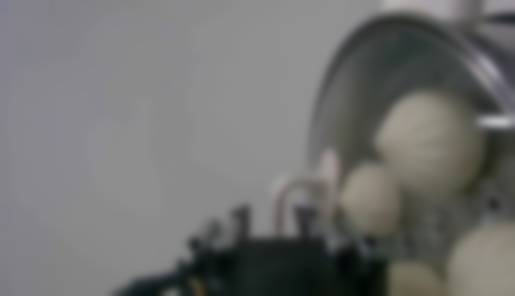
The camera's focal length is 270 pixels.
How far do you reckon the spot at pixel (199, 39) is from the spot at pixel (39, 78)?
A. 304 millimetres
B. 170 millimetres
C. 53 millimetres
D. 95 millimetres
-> A
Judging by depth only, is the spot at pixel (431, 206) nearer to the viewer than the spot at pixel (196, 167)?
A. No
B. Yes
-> B
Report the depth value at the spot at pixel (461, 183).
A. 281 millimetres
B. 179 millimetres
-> B
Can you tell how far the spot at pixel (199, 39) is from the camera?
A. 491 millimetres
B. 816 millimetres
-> A
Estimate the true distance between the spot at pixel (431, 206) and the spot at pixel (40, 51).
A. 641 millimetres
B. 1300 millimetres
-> A
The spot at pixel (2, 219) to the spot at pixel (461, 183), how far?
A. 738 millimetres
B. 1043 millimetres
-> A
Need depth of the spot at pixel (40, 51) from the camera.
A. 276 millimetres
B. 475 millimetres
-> B
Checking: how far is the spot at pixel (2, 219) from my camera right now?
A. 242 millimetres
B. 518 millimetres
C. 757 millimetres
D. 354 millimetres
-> B
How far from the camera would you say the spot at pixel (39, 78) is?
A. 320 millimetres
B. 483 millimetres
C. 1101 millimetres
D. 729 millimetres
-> B
